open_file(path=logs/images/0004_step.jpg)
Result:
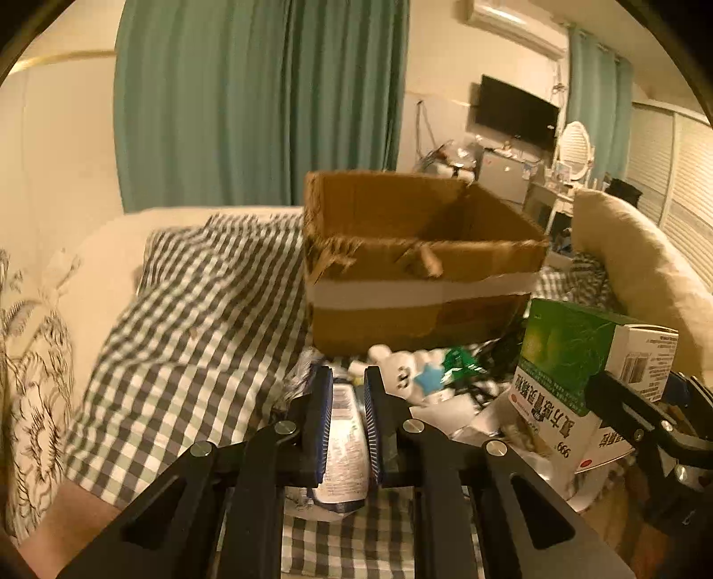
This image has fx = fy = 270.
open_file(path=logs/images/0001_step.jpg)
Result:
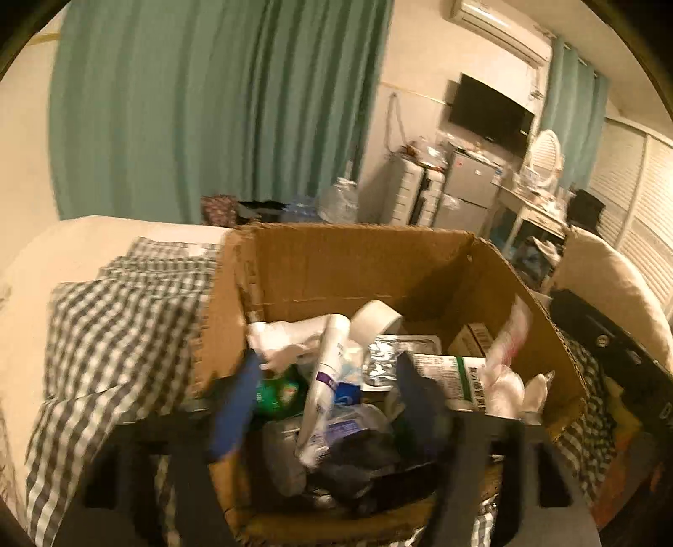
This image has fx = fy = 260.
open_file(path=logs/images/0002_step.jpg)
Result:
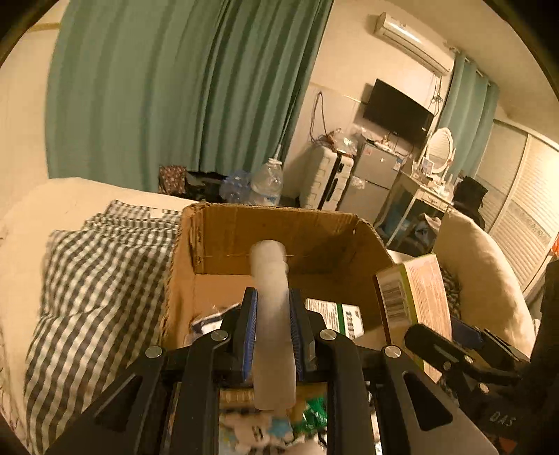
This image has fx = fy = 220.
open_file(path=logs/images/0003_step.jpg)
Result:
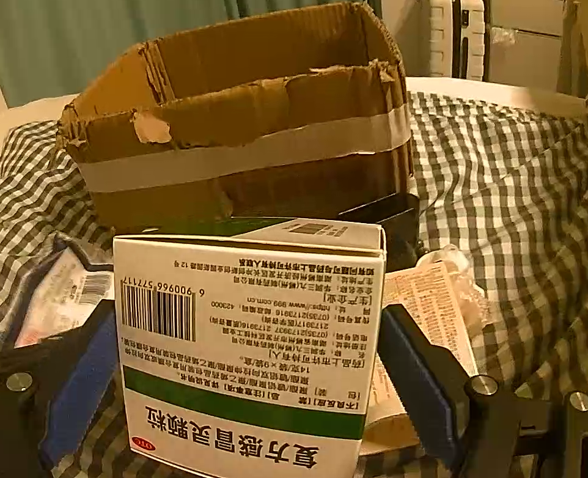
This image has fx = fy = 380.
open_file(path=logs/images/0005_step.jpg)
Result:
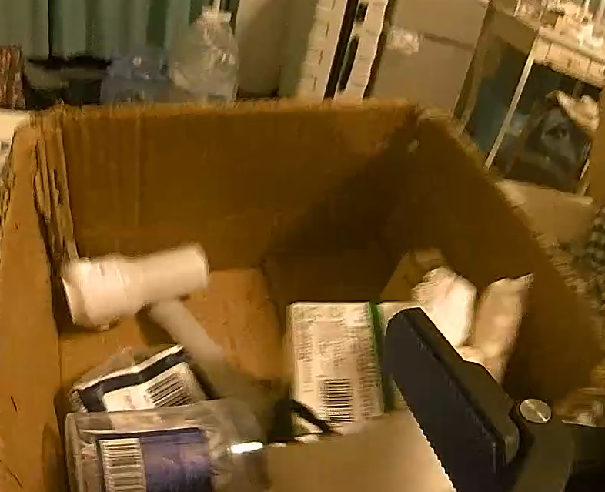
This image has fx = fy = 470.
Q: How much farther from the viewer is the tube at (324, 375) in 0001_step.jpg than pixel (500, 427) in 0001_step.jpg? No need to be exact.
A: 99 mm
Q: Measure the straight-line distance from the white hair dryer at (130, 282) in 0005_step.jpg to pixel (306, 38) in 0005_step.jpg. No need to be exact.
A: 1390 mm
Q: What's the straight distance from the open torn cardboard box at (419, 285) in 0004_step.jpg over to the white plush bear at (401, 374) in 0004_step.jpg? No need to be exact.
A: 78 mm
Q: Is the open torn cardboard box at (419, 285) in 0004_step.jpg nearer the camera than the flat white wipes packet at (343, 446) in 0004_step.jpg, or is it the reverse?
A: the flat white wipes packet
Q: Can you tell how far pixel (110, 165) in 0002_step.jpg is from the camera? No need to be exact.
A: 733 mm
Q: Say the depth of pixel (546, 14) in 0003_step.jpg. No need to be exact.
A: 1175 mm
